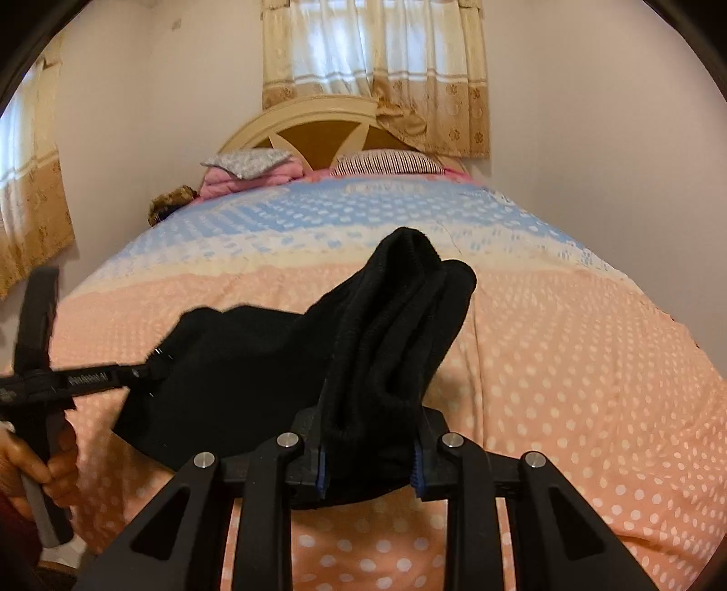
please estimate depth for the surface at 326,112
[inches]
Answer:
56.4in
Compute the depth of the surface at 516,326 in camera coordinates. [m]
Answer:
0.271m
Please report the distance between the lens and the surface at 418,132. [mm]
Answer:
1481mm
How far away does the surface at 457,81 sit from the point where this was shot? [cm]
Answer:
126.0cm
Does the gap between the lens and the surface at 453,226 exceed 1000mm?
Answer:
no
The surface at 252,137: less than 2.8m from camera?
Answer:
yes
